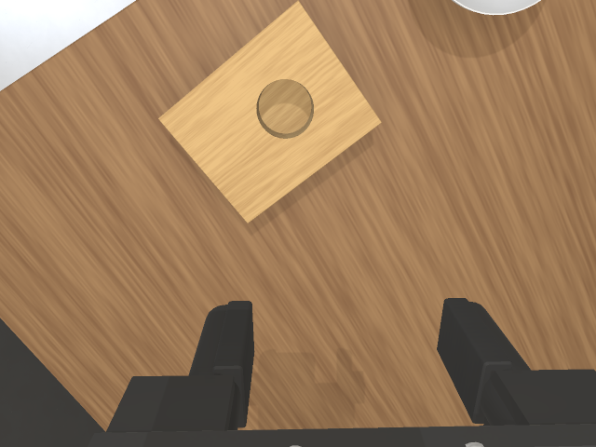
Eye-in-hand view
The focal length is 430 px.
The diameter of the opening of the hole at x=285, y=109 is 2.0 in.
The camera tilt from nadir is 19°.
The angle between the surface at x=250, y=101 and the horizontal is 0°.
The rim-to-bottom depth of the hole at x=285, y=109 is 1.5 in.
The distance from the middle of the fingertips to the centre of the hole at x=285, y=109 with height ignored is 2.0 in.
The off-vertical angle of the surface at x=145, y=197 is 90°.
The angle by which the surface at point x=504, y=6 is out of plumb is 24°.
